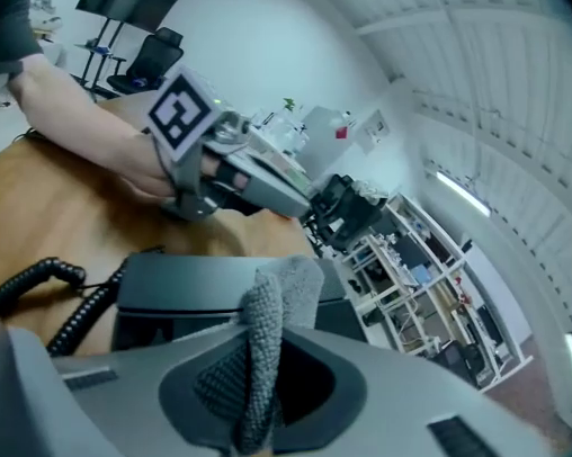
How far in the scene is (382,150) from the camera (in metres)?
2.612

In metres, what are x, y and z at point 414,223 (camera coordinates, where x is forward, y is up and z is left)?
(3.154, 0.126, -2.699)

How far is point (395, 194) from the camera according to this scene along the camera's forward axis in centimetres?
329.3

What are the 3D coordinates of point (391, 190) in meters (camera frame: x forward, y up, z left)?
(3.206, 0.777, -2.159)

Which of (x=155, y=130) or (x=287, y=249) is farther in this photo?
(x=287, y=249)

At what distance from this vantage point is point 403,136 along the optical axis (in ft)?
8.186

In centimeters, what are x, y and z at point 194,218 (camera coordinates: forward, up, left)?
(18.9, 1.3, 11.2)

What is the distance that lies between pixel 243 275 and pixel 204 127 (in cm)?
12.5

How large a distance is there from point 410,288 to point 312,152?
8.825ft

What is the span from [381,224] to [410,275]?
1.098m

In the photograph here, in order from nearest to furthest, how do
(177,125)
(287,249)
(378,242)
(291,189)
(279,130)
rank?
(177,125), (291,189), (287,249), (279,130), (378,242)

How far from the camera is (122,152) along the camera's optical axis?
11.8cm

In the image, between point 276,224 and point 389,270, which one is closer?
point 276,224

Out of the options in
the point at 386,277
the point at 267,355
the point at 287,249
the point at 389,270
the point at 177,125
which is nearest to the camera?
the point at 267,355

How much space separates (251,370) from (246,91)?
99.42 inches

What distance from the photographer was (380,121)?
2.283 m

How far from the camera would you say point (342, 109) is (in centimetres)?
213.0

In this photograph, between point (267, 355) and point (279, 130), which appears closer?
point (267, 355)

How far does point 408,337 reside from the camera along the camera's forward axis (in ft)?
7.751

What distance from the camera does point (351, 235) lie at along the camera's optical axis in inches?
72.43

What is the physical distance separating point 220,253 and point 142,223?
0.333 feet

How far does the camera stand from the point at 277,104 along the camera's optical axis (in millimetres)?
1959

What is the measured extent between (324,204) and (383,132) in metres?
1.562
